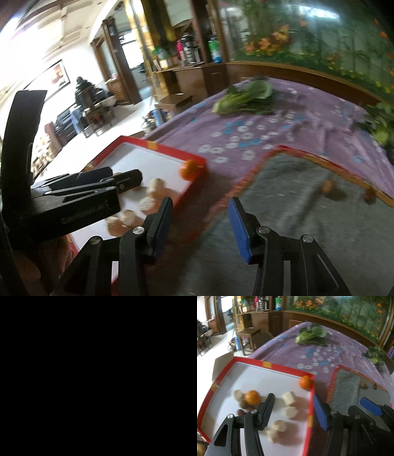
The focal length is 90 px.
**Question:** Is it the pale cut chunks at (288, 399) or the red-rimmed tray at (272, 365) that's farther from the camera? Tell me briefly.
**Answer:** That's the red-rimmed tray.

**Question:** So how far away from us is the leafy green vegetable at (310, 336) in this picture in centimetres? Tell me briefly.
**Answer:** Its depth is about 37.7 cm.

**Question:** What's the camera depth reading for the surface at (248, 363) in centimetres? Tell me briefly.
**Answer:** 23.7 cm or so.

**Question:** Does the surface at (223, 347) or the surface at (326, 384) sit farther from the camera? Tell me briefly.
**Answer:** I'd go with the surface at (223, 347).

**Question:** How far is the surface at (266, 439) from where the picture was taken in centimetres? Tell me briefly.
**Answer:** 12.6 cm or so.

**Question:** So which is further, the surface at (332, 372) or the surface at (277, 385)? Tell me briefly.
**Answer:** It would be the surface at (332, 372).

